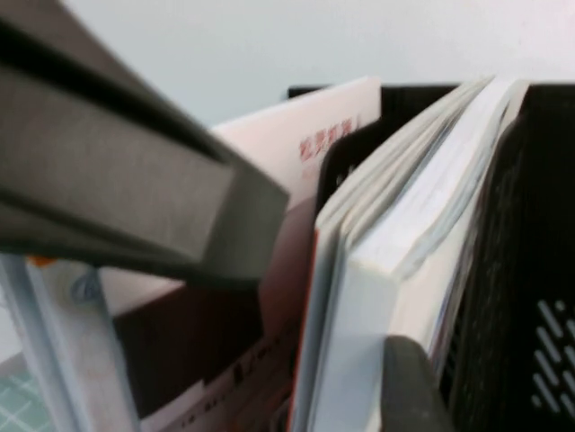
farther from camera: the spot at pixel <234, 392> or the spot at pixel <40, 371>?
the spot at pixel <234, 392>

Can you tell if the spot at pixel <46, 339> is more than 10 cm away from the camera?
Yes

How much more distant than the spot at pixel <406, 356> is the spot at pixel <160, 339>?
Looks like 12.3 cm.

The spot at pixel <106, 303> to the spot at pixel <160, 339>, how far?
It's about 3.1 cm.

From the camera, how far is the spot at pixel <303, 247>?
It's 29.2 cm away.

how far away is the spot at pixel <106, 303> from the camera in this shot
The camera is 20.2 cm from the spot at pixel <106, 303>.

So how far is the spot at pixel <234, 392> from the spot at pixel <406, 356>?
19.2 cm

